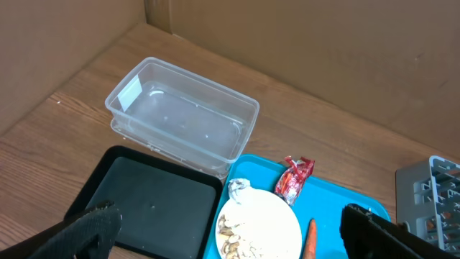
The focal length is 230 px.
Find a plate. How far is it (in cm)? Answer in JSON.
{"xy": [264, 209], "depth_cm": 52.7}
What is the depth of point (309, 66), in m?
0.704
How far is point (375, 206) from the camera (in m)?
0.588
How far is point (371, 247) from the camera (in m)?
0.077
